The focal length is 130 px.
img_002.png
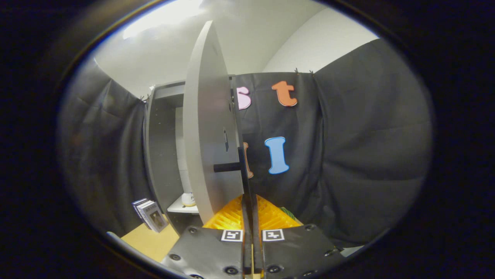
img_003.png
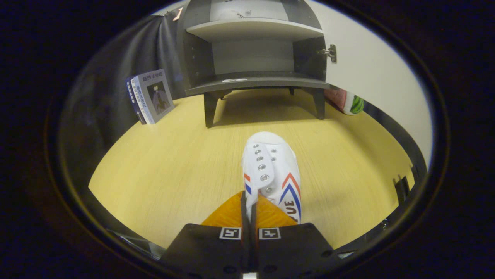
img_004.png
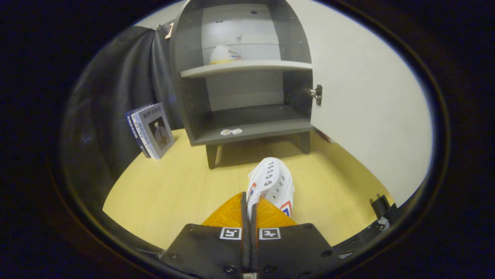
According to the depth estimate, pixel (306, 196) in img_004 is 27.8 centimeters from the camera.
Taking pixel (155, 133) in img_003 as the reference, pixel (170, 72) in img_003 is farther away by 20.6 centimeters.
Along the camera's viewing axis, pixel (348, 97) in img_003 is 32.8 centimeters out.
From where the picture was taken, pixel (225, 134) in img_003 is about 31.1 centimeters away.
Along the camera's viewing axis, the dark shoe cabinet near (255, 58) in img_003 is 42.5 centimeters out.
